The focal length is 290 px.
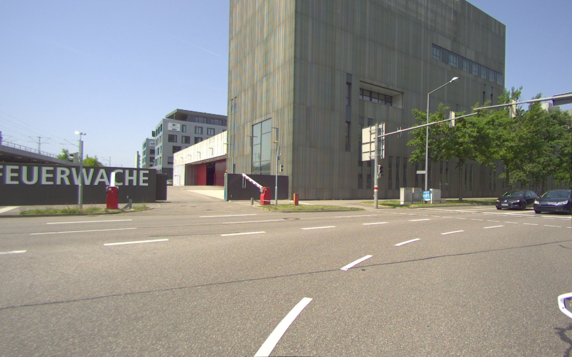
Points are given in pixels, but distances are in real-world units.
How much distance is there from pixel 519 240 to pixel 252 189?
783 inches

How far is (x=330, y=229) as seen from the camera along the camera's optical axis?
9.78 m

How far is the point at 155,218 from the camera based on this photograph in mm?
12712

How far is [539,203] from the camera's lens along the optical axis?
18.0 metres

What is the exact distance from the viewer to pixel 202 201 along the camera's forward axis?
21.1 meters

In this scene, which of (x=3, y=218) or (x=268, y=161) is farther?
(x=268, y=161)

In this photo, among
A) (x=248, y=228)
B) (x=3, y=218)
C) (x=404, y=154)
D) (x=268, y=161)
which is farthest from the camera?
(x=404, y=154)

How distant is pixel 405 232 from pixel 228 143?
34.5 meters

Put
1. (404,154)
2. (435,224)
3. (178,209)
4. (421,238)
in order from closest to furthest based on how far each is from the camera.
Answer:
(421,238) < (435,224) < (178,209) < (404,154)

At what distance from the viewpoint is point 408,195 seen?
24.9 meters

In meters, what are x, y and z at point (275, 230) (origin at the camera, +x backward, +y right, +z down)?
(-9.50, -0.40, 1.56)

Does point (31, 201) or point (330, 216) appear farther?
point (31, 201)

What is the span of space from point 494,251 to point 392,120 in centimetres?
2979

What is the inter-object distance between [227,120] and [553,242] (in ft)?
126

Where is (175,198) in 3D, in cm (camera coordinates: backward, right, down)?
(-2312, -884, 137)

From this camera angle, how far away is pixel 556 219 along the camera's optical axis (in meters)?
12.9

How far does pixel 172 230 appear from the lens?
9.48 meters

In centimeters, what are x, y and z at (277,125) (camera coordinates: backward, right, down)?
(-2916, -110, -530)

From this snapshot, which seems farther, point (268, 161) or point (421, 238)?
point (268, 161)

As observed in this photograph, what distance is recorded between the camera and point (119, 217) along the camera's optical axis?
43.5 feet

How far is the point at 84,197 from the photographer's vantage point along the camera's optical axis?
18.8 metres

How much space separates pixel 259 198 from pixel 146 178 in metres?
8.06

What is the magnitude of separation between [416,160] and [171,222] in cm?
3263
